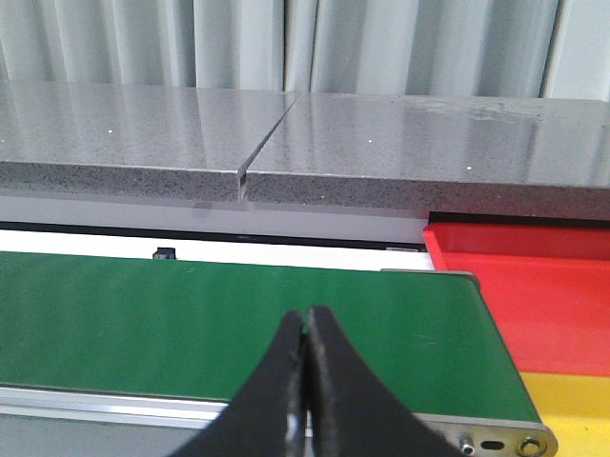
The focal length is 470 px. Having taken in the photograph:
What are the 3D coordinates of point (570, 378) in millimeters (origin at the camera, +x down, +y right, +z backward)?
(113, 189, -333)

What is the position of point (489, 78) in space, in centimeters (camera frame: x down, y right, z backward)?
(-32.5, 43.7, -110.6)

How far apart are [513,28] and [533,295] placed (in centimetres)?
78.9

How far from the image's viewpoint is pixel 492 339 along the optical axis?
1.022 feet

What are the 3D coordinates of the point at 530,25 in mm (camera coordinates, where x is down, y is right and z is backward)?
(-418, 496, -1029)

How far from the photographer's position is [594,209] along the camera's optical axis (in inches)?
20.35

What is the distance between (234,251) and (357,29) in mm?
724

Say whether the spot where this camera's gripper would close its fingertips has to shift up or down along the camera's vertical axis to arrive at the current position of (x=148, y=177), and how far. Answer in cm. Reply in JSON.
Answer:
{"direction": "up", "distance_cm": 7.9}

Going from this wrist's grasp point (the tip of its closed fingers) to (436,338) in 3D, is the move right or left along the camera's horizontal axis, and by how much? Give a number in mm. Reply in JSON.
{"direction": "right", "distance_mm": 85}

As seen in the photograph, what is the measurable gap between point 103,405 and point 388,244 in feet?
1.277

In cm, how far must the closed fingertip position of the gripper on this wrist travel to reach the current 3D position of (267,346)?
19.2

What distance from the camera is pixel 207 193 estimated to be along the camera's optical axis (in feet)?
1.819

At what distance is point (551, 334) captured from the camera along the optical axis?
1.426 ft

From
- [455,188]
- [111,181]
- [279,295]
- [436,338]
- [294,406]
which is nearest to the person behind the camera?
[294,406]

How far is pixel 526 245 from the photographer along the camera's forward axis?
0.551 metres

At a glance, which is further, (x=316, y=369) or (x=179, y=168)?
(x=179, y=168)

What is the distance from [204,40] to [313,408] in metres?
1.110

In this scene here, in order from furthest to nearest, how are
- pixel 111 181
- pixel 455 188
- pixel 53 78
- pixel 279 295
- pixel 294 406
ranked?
1. pixel 53 78
2. pixel 111 181
3. pixel 455 188
4. pixel 279 295
5. pixel 294 406

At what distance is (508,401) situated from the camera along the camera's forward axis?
0.261 meters

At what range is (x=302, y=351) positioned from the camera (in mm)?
92

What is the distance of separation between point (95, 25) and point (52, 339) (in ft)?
3.457

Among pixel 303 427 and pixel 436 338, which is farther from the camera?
pixel 436 338

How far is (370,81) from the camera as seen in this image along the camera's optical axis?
1.106m

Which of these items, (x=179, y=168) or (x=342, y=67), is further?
(x=342, y=67)

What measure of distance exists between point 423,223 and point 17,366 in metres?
0.426

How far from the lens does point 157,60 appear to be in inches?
45.03

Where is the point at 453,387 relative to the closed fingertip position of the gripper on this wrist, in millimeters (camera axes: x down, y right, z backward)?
(65, 83, -154)
